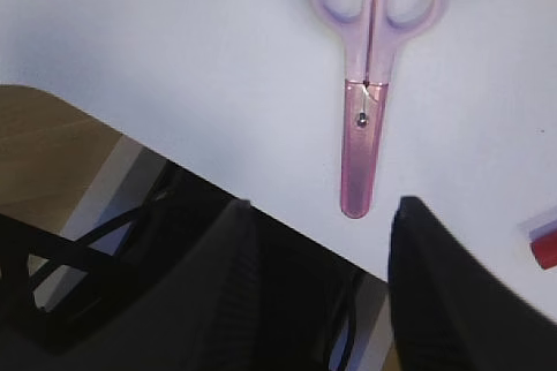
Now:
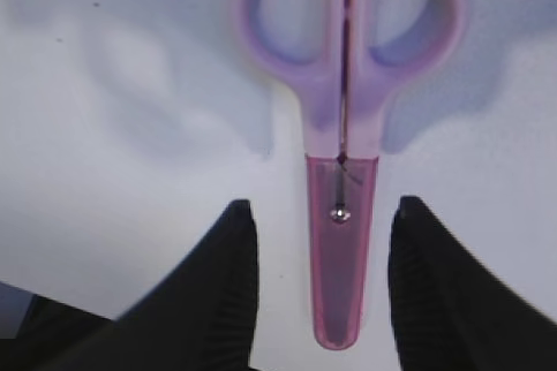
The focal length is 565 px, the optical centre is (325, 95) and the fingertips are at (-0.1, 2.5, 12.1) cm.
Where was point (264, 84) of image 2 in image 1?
[322, 33]
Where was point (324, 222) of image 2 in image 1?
[352, 126]
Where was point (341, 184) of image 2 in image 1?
[364, 101]
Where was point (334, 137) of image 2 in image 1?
[362, 69]
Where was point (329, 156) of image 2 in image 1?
[358, 80]
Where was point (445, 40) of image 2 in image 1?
[430, 15]
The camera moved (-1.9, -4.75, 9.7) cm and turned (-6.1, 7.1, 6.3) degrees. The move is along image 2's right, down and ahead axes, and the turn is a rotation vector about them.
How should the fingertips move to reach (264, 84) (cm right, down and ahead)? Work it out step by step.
Same point in image 1: (322, 33)
Lens distortion: small
With the camera's turn undone = (322, 33) rotated by (6.1, -7.1, -6.3) degrees = (241, -25)
Disparity in y = -25 − 84 = -109 px
Pixels from centre = -25 − 95 = -120 px
Depth = (focal length × move down − pixels from centre × move ahead) ÷ disparity = (565 × (-4.75) − (-120) × 9.7) ÷ (-109) = (-2683.75 − (-1164)) ÷ (-109) = -1519.75 ÷ (-109) = 13.9 cm
Right of the camera = (x − centre x) × depth ÷ focal length = (264 − 325) × 13.9 ÷ 565 = -1.5 cm
Down from the camera = (y − centre y) × depth ÷ focal length = (84 − 95) × 13.9 ÷ 565 = -0.3 cm
Offset = (right, down, depth) − fingertips = (-1.5, -0.3, 13.9) − (-0.1, 2.5, 12.1) = (-1.4, -2.8, 1.8) cm
Between the fingers? no
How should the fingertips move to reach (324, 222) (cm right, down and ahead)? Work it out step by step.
Same point in image 1: (352, 126)
Lens distortion: small
With the camera's turn undone = (352, 126) rotated by (6.1, -7.1, -6.3) degrees = (282, 67)
Disparity in y = 67 − 222 = -155 px
Pixels from centre = 67 − 95 = -28 px
Depth = (focal length × move down − pixels from centre × move ahead) ÷ disparity = (565 × (-4.75) − (-28) × 9.7) ÷ (-155) = (-2683.75 − (-271.6)) ÷ (-155) = -2412.15 ÷ (-155) = 15.6 cm
Right of the camera = (x − centre x) × depth ÷ focal length = (324 − 325) × 15.6 ÷ 565 = 0.0 cm
Down from the camera = (y − centre y) × depth ÷ focal length = (222 − 95) × 15.6 ÷ 565 = 3.5 cm
Offset = (right, down, depth) − fingertips = (0.0, 3.5, 15.6) − (-0.1, 2.5, 12.1) = (0.1, 1.0, 3.5) cm
Between the fingers? no
